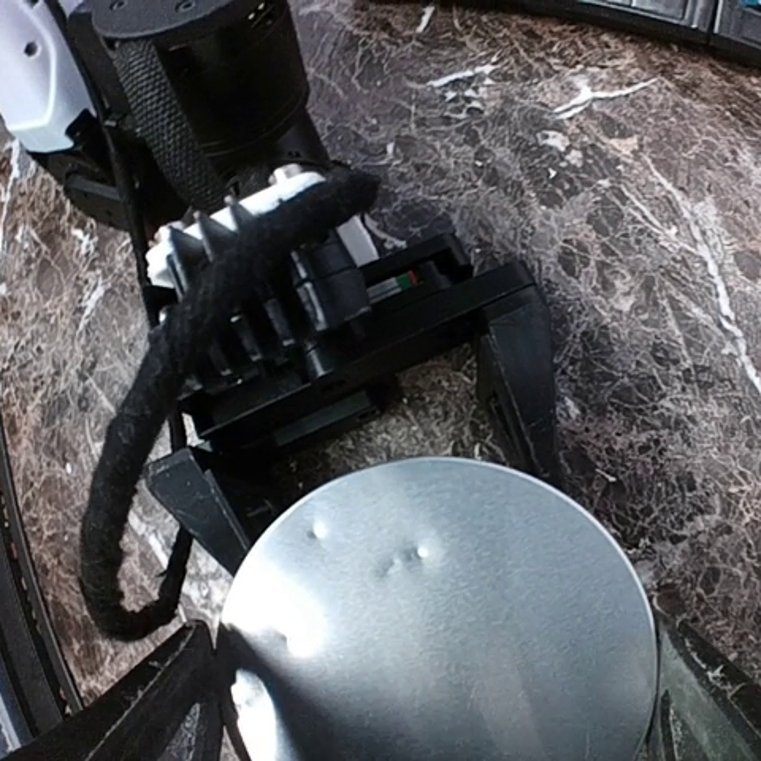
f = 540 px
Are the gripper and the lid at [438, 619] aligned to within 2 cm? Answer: yep
